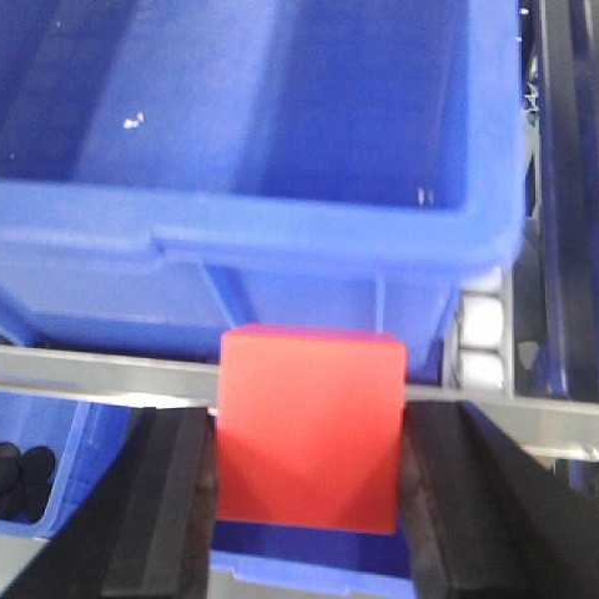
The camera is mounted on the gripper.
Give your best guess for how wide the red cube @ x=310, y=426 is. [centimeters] 3.3 cm.
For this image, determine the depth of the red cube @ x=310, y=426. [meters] 0.110 m.
